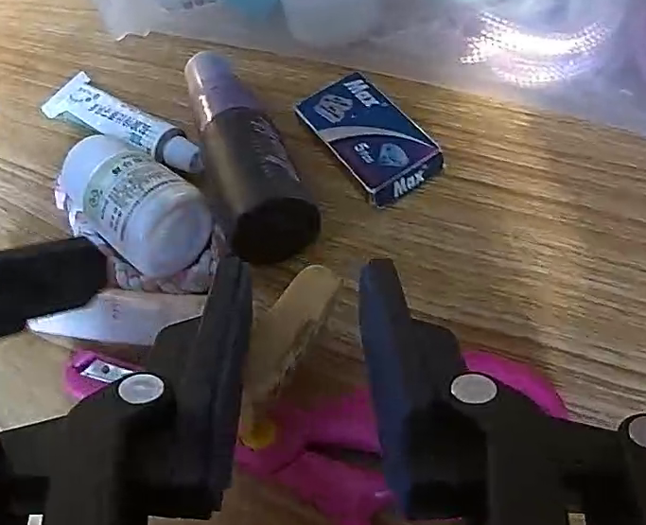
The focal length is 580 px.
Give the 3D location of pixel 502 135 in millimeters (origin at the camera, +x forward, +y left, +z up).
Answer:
(182, -59, 40)

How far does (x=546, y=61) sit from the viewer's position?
164 millimetres

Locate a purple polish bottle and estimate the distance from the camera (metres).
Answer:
(243,159), 0.160 metres

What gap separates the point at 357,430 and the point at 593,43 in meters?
0.124

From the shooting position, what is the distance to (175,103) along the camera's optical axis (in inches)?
8.54

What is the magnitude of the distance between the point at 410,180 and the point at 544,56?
57 millimetres

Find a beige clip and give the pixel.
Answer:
[305,312]

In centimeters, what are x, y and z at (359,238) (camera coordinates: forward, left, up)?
(17.1, -1.1, 0.7)

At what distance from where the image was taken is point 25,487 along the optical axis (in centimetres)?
6.9

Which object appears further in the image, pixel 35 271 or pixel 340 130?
pixel 340 130

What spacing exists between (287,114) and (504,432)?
6.04 inches

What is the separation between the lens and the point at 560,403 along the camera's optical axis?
13.3cm

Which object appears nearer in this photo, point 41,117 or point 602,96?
point 602,96

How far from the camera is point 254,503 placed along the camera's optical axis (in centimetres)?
13.6

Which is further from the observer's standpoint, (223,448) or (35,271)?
(35,271)

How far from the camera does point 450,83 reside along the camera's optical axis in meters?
0.193

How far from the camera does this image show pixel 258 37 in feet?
0.706

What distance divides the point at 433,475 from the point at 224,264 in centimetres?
6.4

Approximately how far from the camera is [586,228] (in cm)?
15.9
